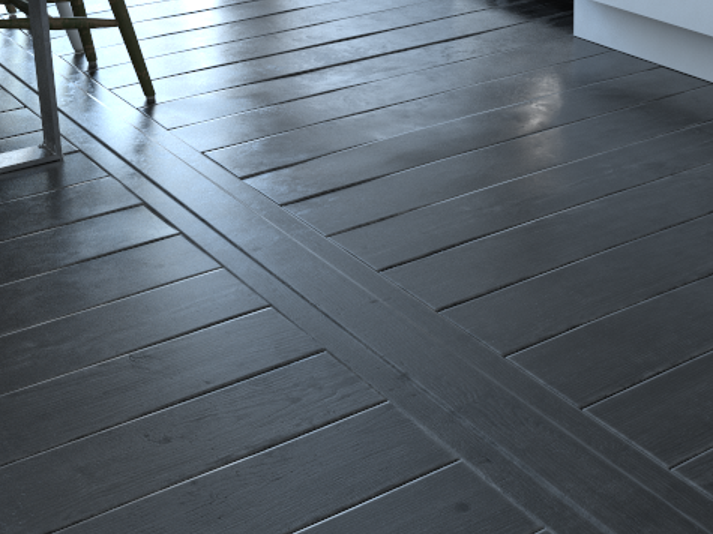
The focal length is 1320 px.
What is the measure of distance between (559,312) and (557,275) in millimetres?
132

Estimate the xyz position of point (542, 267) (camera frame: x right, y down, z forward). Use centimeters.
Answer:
(32, 0, 232)

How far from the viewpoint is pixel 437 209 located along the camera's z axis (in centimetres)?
255

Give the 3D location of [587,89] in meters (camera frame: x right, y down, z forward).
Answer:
(0.55, -0.42, 3.13)

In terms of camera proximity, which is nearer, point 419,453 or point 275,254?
point 419,453

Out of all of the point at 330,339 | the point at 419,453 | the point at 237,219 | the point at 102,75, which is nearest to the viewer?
the point at 419,453

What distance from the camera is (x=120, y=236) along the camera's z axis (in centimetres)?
249

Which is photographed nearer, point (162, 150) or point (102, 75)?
point (162, 150)

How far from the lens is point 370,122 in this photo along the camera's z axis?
299 cm

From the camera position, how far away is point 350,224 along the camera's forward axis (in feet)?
8.21

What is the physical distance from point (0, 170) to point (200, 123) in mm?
467

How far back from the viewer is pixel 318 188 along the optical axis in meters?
2.66

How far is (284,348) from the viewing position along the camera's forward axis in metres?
2.10

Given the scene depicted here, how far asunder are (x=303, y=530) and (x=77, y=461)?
0.35 metres

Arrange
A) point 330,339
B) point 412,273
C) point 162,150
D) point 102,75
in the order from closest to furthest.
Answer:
1. point 330,339
2. point 412,273
3. point 162,150
4. point 102,75

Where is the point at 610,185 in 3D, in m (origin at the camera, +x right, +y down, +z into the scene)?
(0.50, -0.16, 2.62)

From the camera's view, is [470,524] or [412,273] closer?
[470,524]

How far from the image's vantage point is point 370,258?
2373mm

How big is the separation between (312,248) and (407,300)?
0.87 ft

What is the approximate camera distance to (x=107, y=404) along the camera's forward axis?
1.99 m

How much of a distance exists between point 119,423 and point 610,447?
68 centimetres

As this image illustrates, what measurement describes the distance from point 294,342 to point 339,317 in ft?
0.32

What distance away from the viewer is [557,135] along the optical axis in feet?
9.41
